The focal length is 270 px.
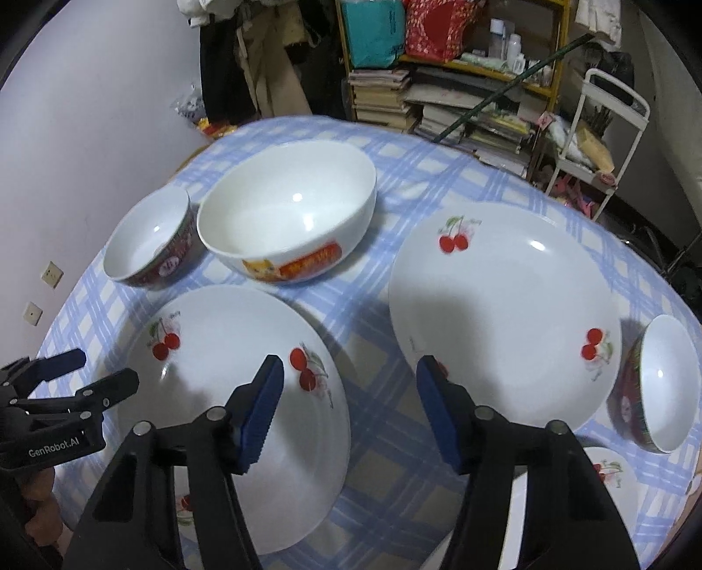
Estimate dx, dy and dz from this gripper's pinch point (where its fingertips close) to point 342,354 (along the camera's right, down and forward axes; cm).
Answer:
(-0.7, 0.4, 4.3)

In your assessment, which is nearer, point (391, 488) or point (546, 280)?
point (391, 488)

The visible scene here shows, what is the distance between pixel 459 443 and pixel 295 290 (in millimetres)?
160

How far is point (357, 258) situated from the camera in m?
0.206

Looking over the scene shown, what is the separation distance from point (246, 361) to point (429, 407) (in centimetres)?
13.5

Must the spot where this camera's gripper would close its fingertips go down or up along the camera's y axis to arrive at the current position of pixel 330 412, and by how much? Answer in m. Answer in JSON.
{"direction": "down", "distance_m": 0.034}

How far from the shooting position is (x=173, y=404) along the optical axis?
0.165m

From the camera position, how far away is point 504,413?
140 millimetres

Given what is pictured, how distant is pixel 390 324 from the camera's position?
179 mm

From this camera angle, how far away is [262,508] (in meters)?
0.122

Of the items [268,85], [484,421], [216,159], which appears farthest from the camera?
[268,85]

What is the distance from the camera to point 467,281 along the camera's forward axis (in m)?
0.192

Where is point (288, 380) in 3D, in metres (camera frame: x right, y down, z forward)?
(-0.040, 0.058, 0.167)

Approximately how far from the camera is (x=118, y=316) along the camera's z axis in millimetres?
211

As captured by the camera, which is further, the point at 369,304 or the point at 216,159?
the point at 216,159

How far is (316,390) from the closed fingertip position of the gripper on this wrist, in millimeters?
41

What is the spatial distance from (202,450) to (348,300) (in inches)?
5.59

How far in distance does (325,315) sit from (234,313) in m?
0.066

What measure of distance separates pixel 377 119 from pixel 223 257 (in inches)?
36.14

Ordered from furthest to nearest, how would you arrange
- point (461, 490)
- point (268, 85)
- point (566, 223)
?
point (268, 85), point (566, 223), point (461, 490)

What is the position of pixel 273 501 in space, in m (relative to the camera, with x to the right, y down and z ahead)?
(-0.046, 0.127, 0.122)

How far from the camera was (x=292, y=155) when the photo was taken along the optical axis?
213 mm

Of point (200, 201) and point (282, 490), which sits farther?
point (200, 201)

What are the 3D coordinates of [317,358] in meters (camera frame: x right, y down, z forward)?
(-0.019, 0.039, 0.152)

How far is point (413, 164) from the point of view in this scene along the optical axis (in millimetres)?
267

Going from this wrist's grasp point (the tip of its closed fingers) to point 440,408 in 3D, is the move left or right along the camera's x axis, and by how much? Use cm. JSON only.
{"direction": "right", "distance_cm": 2.8}

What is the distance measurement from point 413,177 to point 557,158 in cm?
56.2
